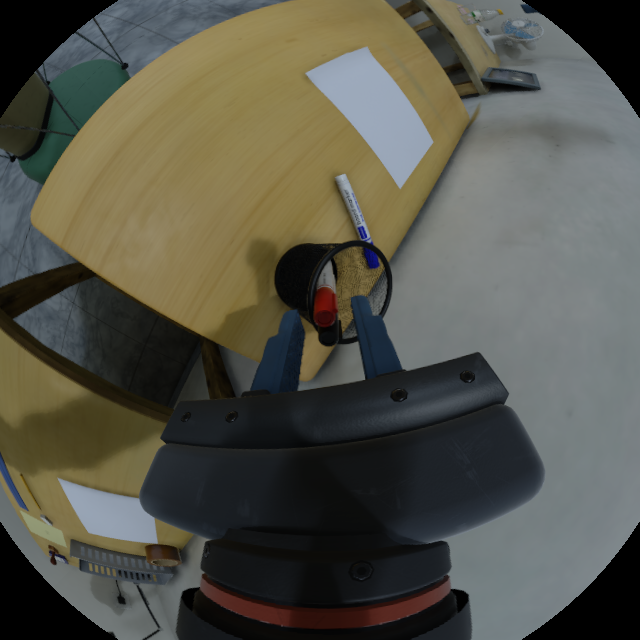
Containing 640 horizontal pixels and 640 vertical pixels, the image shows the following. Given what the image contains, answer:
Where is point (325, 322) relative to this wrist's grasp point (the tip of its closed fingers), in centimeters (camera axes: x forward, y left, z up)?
(0.5, 0.1, -0.5)

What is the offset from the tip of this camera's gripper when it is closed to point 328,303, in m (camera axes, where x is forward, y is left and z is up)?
(0.006, -0.001, 0.009)

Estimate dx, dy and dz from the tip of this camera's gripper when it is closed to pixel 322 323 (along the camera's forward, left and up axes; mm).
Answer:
(5, 3, -5)

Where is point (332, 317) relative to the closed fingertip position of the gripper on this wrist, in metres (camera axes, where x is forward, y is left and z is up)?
(0.001, -0.004, -0.001)

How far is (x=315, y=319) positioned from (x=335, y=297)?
1.02 inches

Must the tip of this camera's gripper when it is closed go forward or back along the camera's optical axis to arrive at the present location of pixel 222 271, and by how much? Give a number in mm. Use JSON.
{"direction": "forward", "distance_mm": 69}

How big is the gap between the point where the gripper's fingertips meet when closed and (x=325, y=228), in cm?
15.9

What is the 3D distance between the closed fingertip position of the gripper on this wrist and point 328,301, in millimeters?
14

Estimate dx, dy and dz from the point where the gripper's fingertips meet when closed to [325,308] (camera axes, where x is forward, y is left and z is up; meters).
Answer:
(-0.001, 0.001, 0.005)

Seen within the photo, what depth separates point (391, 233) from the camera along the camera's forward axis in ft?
1.069

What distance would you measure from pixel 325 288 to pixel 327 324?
0.123 feet

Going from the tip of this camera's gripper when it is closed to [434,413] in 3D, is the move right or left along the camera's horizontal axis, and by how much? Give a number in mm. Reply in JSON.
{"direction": "right", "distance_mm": 23}

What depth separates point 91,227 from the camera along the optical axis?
0.420ft

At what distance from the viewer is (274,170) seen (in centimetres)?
21.0

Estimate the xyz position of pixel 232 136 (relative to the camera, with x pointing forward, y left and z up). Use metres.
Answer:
(0.172, 0.092, 0.193)

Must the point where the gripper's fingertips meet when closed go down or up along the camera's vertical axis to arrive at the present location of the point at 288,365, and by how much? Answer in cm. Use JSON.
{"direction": "down", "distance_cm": 2.5}

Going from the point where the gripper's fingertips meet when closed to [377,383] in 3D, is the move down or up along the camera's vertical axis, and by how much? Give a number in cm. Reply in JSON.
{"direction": "down", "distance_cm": 2.1}

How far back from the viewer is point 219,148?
0.171m

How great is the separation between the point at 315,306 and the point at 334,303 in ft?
0.046

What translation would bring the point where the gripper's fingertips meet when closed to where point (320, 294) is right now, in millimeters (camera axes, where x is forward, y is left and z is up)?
(20, 4, 17)
